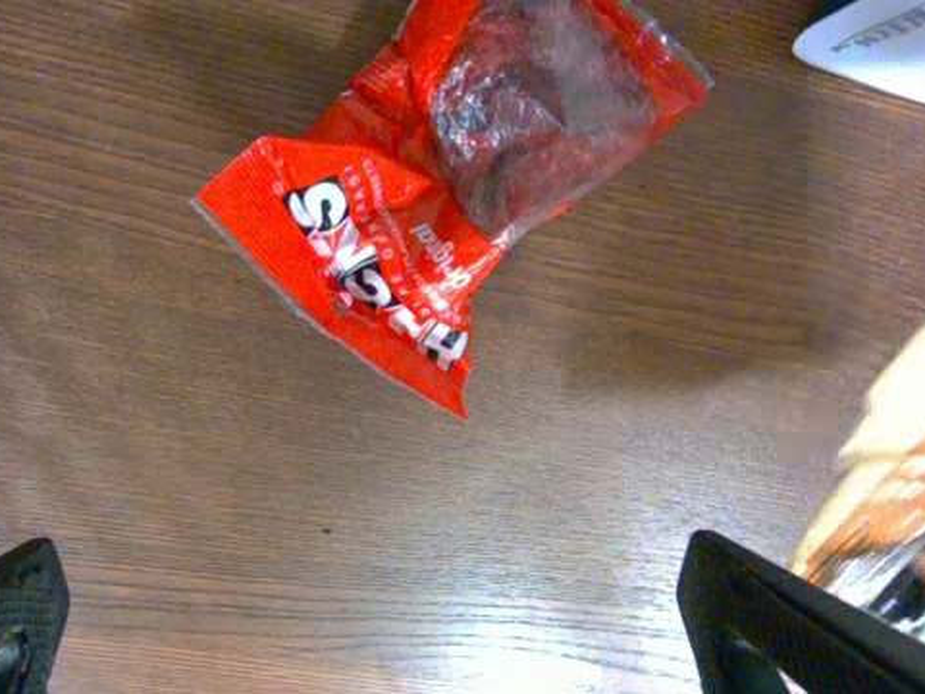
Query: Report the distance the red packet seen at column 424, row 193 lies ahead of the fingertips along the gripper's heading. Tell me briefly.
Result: Looks like 5.4 inches.
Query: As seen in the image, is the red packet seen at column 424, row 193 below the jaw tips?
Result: No.
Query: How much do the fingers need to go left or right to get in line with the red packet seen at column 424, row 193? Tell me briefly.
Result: About 0.6 inches to the right.
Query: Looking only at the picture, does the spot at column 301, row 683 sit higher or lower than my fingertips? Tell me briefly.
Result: In the picture, the spot at column 301, row 683 appears lower than the fingertips.
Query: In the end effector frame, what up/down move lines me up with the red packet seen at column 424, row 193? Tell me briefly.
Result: About 1.1 inches up.
